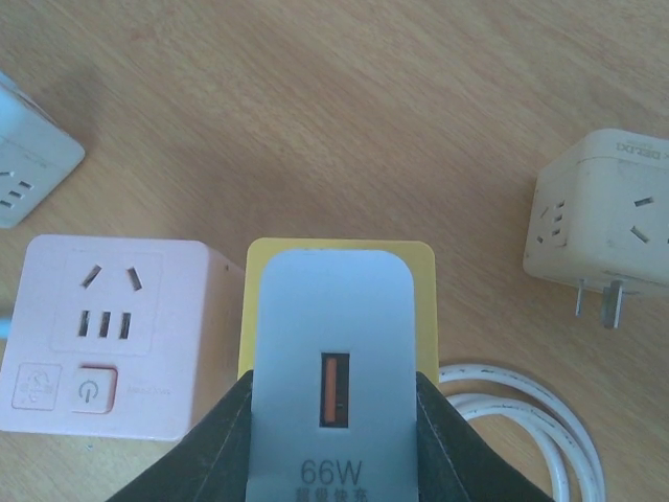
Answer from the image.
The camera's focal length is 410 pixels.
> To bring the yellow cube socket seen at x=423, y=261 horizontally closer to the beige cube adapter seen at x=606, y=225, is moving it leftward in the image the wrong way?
yes
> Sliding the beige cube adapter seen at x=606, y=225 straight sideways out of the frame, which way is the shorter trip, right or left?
right
